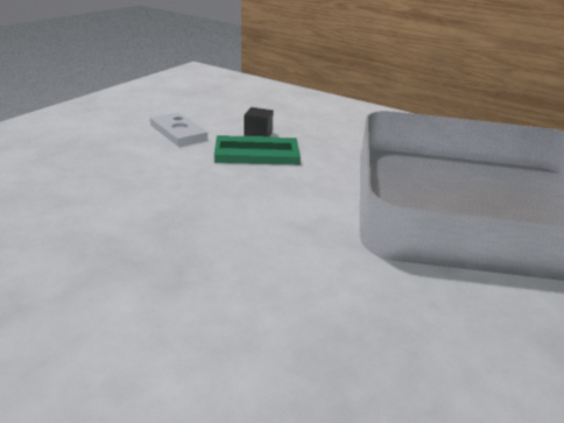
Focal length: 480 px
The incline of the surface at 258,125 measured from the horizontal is 90°.
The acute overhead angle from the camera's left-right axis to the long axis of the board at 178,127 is 53°.
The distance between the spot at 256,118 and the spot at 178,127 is 12 centimeters.
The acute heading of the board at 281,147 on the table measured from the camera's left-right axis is 3°.
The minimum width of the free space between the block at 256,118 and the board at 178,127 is 5 centimeters.
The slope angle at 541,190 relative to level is 0°.
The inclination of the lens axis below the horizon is 32°.
